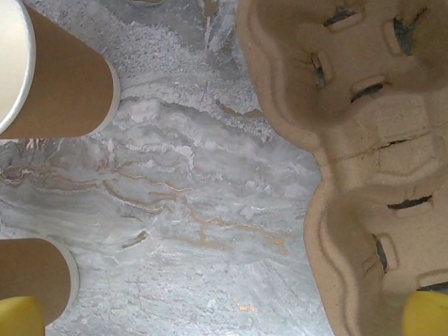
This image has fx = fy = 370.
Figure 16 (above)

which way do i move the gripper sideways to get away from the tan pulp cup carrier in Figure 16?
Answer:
left
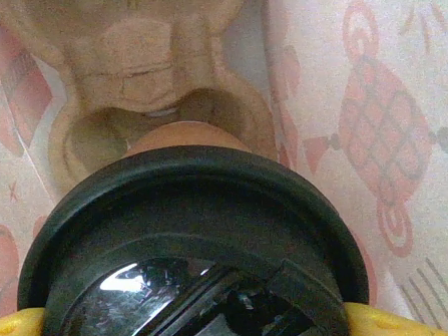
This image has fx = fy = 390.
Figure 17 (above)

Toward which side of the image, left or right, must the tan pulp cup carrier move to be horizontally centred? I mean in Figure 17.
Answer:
right
